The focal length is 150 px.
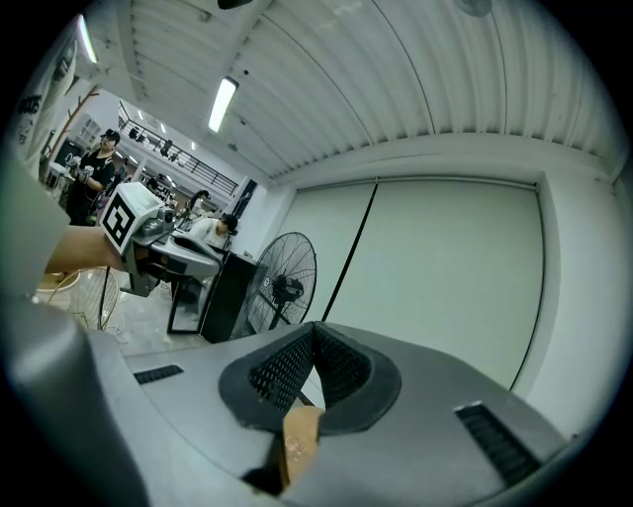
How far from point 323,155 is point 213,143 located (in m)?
2.473

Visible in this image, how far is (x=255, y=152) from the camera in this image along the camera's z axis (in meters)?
2.586

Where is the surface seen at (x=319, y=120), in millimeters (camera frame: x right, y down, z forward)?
(27, -1600, 1487)

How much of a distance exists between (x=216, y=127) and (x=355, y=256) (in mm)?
2685

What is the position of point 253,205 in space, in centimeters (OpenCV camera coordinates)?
(-179.0, -127.7, 389.9)

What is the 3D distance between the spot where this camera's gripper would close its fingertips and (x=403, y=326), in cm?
125.1

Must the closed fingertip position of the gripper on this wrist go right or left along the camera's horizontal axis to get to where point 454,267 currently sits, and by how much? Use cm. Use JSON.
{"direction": "right", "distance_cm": 105.4}

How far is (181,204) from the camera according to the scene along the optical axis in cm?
526.9

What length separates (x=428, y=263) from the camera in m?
1.052

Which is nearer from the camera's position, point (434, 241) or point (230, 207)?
point (434, 241)

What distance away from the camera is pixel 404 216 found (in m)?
1.333

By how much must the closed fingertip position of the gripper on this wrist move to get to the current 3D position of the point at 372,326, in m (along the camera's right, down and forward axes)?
(0.475, 0.592, 1.058)

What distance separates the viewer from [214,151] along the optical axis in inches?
98.50

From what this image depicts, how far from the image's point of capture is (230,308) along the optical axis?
135.8 cm

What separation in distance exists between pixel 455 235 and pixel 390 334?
3.190ft

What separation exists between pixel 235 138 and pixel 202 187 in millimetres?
5164

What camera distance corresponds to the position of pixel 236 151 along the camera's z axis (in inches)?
80.82

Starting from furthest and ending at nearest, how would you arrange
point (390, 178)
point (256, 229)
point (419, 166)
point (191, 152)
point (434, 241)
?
point (191, 152) > point (256, 229) > point (390, 178) > point (419, 166) > point (434, 241)

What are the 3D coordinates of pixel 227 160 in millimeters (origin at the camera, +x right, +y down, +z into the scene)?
(-2010, -2022, 2759)

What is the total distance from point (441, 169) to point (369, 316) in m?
1.561

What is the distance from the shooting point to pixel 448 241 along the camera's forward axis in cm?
99.7

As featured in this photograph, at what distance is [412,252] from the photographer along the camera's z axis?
1.172 m

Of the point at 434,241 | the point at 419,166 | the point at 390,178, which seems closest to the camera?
the point at 434,241

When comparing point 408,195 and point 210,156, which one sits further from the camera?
point 210,156

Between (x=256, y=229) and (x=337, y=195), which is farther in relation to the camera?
(x=256, y=229)

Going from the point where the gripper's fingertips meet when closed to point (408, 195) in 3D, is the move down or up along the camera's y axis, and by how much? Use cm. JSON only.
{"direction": "up", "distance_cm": 63.1}

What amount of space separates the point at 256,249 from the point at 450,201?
2923mm
